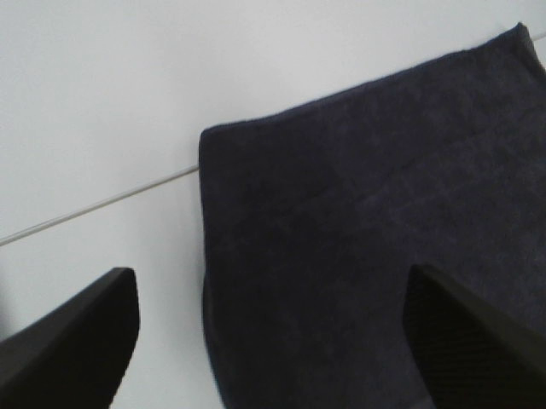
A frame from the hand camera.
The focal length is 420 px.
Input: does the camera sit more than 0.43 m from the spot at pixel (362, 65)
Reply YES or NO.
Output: NO
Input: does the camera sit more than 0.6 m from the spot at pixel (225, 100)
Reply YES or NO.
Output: NO
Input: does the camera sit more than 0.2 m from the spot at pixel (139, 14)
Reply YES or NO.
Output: YES
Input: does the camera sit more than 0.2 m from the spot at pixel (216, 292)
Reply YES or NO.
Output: YES
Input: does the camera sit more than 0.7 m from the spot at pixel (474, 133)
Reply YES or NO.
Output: NO
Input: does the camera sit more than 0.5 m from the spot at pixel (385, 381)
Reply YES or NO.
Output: NO
